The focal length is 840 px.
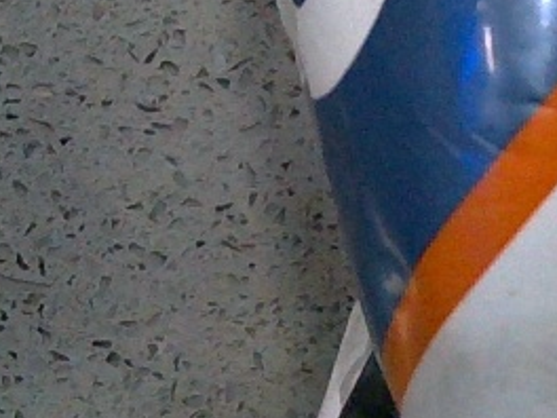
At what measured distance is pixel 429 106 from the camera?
0.201 feet

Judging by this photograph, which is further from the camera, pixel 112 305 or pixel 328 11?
pixel 112 305

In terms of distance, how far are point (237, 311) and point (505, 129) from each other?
9.6 cm

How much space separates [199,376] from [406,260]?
0.089 m

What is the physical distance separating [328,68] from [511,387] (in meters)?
0.028

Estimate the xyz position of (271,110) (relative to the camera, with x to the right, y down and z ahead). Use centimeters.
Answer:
(-0.1, -1.7, 14.9)

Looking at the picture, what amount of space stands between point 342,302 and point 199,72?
0.051 m

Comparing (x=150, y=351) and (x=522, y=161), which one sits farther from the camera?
(x=150, y=351)

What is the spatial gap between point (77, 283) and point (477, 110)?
0.091 metres

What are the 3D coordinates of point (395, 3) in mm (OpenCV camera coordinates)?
(9, -15, 61)

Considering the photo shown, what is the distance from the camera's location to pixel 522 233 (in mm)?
61

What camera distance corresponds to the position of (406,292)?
65 mm

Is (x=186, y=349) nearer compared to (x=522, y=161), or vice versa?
(x=522, y=161)

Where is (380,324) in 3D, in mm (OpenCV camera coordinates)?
(8, 9, 69)

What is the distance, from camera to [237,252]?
0.487 feet

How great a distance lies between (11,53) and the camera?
0.129 m

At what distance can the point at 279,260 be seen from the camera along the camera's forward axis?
15.2 cm

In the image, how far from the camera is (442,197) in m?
0.062

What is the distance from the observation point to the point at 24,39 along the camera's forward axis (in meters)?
0.130

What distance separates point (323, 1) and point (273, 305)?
0.094 m

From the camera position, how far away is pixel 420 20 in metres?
0.061
